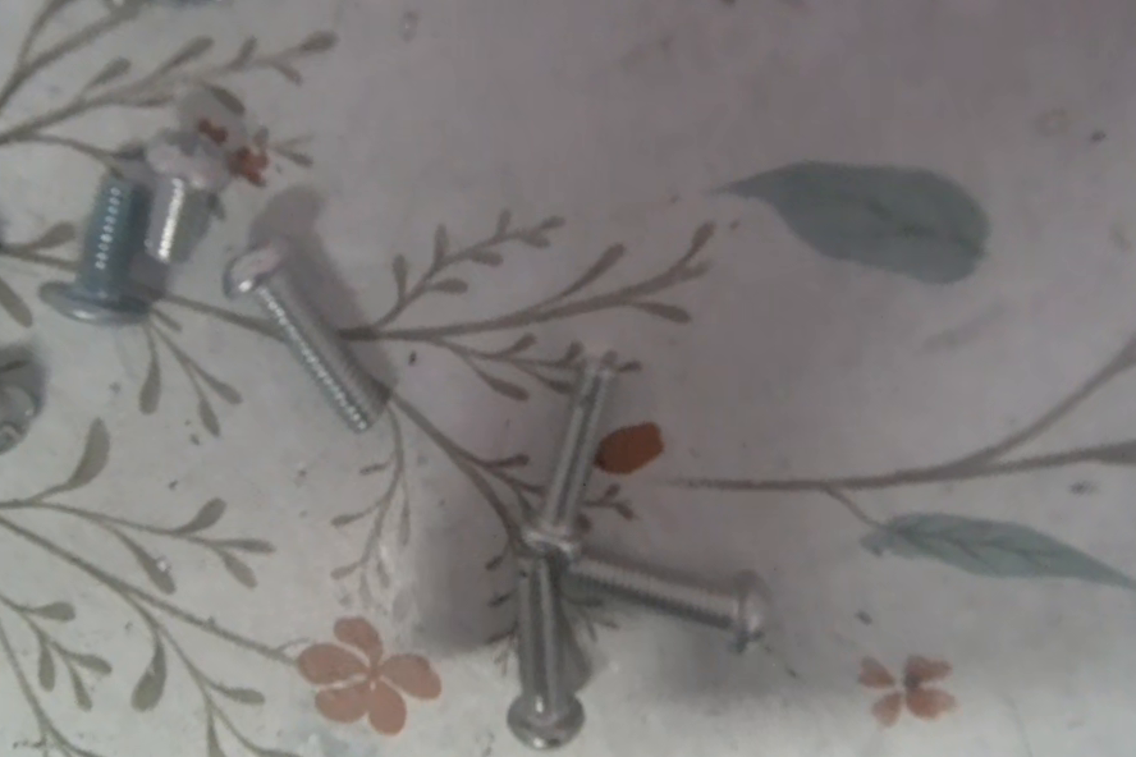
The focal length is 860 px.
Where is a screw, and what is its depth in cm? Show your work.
Position in the image: (257, 276)
Opposite edges: (242, 254), (382, 409)
Apparent size = √((382 - 242)² + (409 - 254)²) = 209 px
Actual size ≈ 2.3 cm
Distance from the camera = focal length · actual size / apparent size = 860 · 2.3 / 209 = 9.5 cm
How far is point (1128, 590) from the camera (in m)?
0.099
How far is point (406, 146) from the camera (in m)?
0.096
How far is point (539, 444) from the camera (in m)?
0.105
